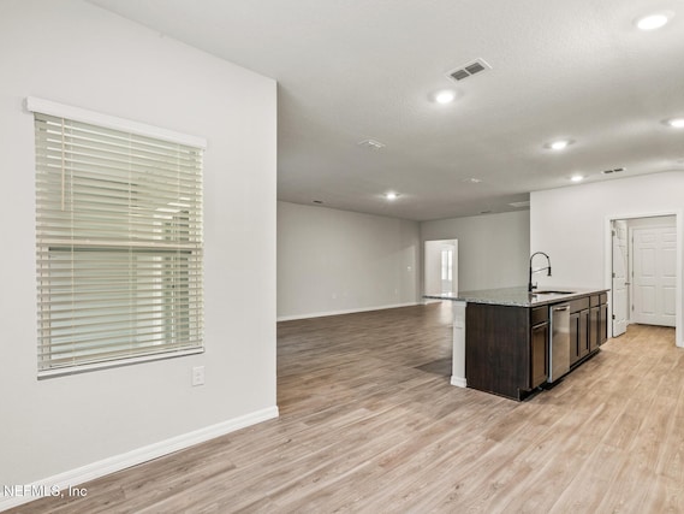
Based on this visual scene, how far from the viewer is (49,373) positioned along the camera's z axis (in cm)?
187

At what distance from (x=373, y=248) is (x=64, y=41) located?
8359 millimetres

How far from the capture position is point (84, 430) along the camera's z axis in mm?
1973

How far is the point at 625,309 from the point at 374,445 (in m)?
6.29

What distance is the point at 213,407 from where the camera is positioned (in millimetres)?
2467

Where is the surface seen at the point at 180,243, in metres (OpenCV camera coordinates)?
(-1.06, -0.09, 2.34)

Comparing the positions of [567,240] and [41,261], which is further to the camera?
[567,240]

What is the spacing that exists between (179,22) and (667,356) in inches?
253

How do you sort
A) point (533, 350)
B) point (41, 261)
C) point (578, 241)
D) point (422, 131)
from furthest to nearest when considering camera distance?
1. point (578, 241)
2. point (422, 131)
3. point (533, 350)
4. point (41, 261)

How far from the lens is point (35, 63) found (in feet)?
6.07

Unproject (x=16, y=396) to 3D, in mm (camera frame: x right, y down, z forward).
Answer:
(-1625, 695, 1776)

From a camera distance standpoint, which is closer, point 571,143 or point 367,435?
point 367,435

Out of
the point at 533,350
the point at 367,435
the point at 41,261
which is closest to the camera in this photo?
the point at 41,261

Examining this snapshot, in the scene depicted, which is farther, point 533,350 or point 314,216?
point 314,216

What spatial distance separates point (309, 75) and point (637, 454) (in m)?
3.45

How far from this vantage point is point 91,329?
2.01 m

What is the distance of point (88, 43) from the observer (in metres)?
2.00

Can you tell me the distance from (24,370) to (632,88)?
4521 millimetres

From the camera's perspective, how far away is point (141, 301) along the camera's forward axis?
2198mm

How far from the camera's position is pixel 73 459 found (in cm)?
194

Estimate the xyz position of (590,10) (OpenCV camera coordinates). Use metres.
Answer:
(1.40, -1.39, 2.03)

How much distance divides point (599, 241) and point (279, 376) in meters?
5.62

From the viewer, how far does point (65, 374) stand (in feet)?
6.31
